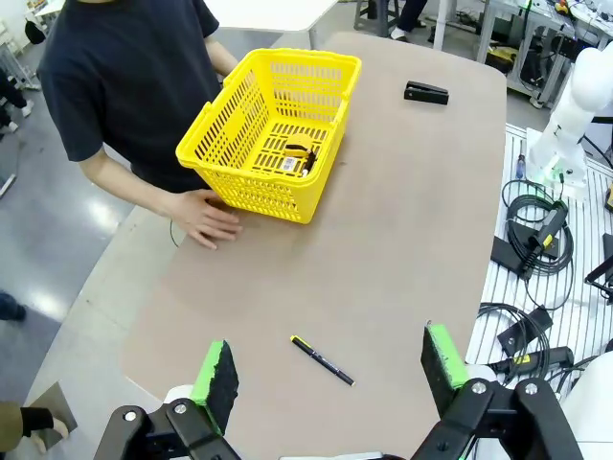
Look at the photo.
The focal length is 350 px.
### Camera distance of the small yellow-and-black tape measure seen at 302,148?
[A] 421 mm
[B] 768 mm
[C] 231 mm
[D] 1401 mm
B

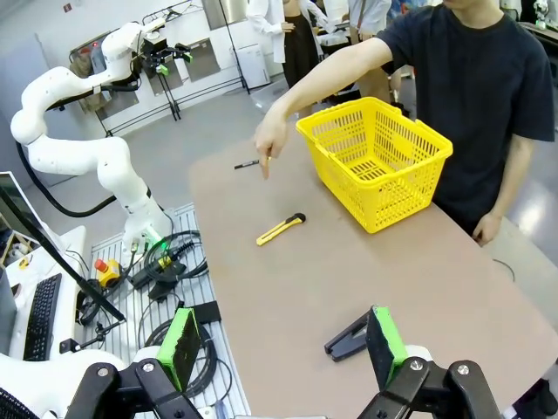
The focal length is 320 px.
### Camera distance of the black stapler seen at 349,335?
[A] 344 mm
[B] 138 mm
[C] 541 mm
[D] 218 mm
C

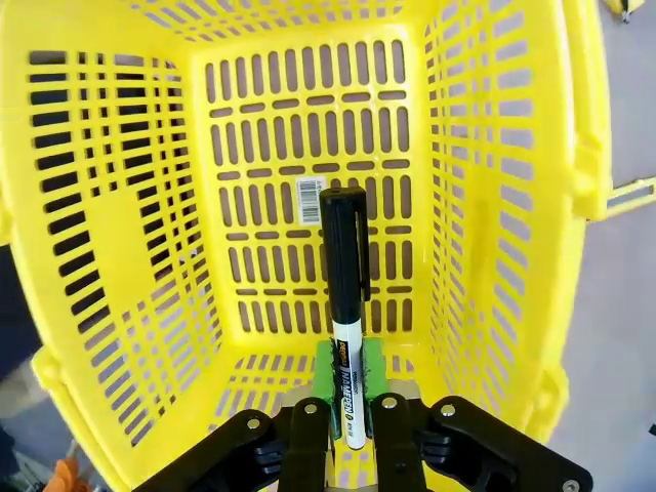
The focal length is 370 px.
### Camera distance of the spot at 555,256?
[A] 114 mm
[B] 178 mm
A

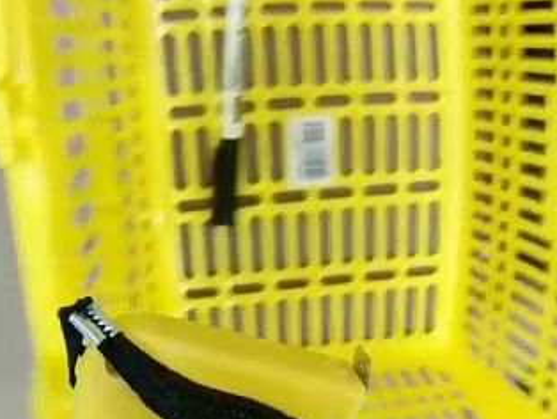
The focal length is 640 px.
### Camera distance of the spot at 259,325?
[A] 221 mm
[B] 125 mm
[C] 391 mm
C

